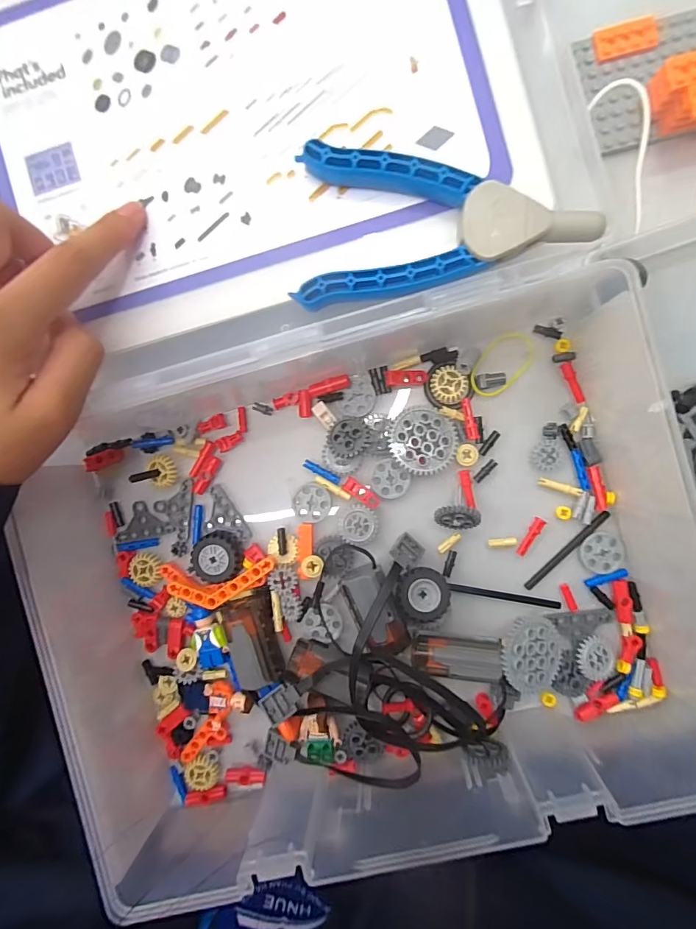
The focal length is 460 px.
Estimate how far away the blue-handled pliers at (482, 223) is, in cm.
20.0
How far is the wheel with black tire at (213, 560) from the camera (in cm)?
26.9
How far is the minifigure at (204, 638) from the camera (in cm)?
26.8
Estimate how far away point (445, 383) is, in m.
0.258
